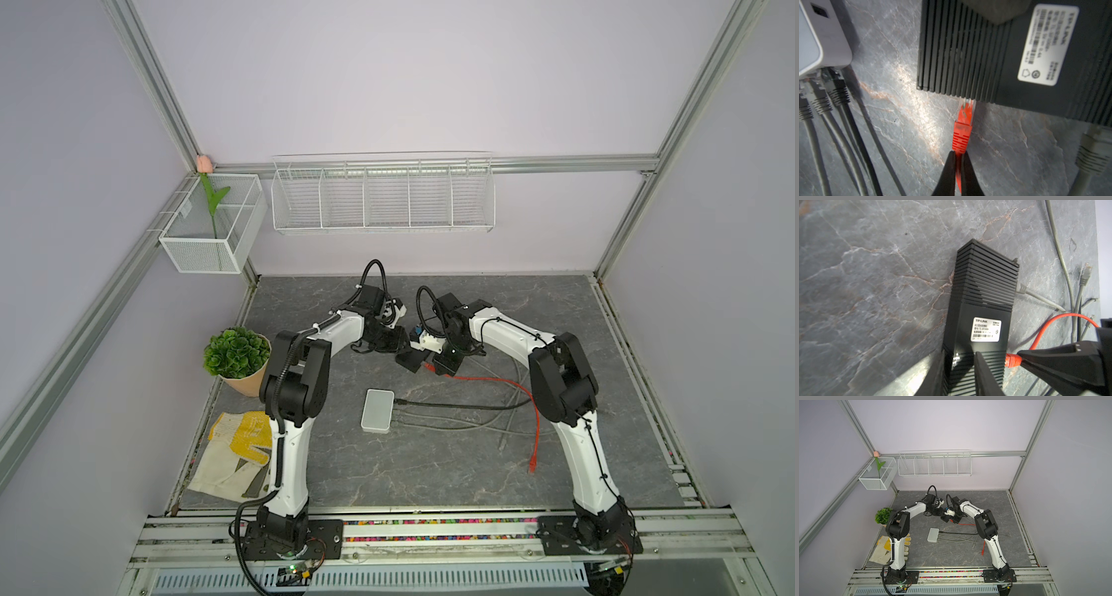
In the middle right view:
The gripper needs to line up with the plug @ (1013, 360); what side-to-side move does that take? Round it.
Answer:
Right: 3 inches.
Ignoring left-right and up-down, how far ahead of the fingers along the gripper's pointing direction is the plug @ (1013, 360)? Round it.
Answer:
1 inch.
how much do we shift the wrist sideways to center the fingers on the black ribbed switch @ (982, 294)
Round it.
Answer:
Right: 1 inch.
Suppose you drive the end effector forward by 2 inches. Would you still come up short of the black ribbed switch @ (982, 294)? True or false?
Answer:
False.
